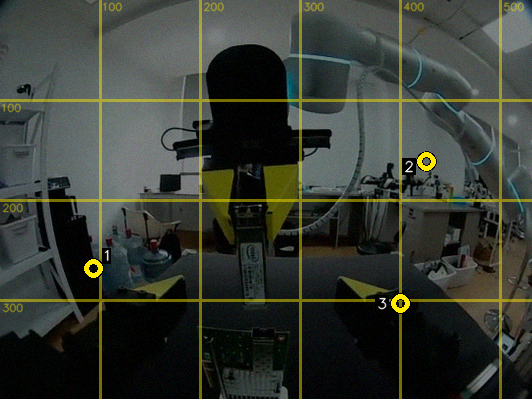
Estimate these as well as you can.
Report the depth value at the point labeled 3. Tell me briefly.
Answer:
It's about 6.2 centimeters away.
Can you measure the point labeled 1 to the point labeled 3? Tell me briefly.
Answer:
Roughly 181.2 centimeters in a straight line.
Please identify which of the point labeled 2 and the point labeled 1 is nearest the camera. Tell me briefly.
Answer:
The point labeled 1 is nearer.
